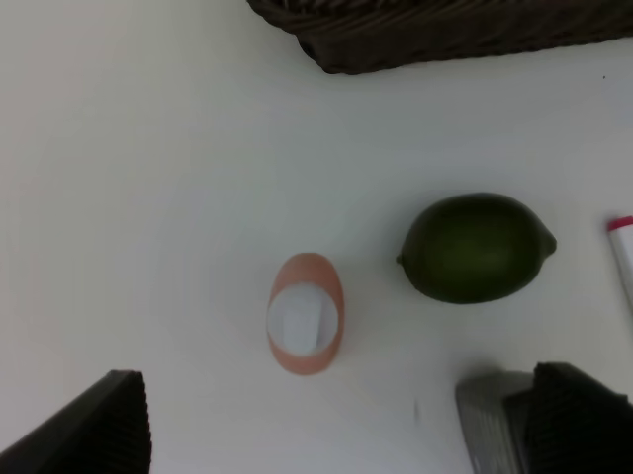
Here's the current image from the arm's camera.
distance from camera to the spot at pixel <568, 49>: 37 cm.
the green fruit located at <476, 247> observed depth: 29 cm.
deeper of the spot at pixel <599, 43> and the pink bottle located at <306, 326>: The spot at pixel <599, 43>.
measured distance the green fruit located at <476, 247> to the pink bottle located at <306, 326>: 11 cm.
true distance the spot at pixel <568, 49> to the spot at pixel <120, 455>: 36 cm.
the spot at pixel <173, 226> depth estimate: 35 cm.
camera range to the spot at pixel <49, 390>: 34 cm.
